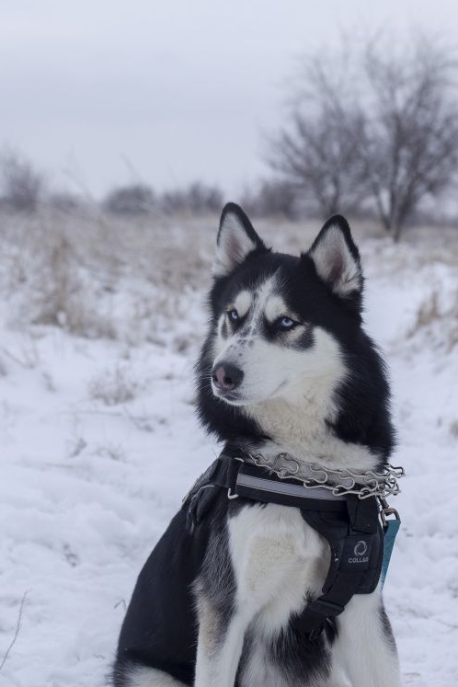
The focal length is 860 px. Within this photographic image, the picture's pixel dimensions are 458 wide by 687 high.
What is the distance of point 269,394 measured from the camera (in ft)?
8.77

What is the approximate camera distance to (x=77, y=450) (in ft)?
18.9

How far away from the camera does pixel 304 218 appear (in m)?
28.9

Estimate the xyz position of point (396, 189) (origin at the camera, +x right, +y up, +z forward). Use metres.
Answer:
(6.54, 6.00, 32.78)

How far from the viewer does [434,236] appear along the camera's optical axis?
24.3 metres

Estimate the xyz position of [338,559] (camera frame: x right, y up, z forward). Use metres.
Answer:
(0.34, -0.66, 2.62)

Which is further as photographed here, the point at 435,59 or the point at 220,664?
the point at 435,59

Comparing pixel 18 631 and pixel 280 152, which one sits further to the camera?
pixel 280 152

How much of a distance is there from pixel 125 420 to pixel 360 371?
3.89 m

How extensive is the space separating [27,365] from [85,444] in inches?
71.3

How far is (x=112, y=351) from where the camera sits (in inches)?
326

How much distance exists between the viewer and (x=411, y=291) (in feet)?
36.6

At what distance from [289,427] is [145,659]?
91 centimetres

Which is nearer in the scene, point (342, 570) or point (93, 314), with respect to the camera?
point (342, 570)

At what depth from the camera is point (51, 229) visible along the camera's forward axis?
37.7 ft

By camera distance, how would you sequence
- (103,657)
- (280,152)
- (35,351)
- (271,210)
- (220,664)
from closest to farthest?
1. (220,664)
2. (103,657)
3. (35,351)
4. (271,210)
5. (280,152)

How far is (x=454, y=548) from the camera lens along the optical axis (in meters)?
4.71

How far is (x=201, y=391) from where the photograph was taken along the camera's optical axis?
3.00 metres

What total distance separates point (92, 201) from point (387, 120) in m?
24.8

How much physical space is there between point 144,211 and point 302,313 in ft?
38.7

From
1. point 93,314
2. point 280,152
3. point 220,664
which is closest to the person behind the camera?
point 220,664

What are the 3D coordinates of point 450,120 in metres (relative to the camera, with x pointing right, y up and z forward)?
(8.75, 8.83, 33.03)

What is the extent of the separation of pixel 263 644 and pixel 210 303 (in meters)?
1.23
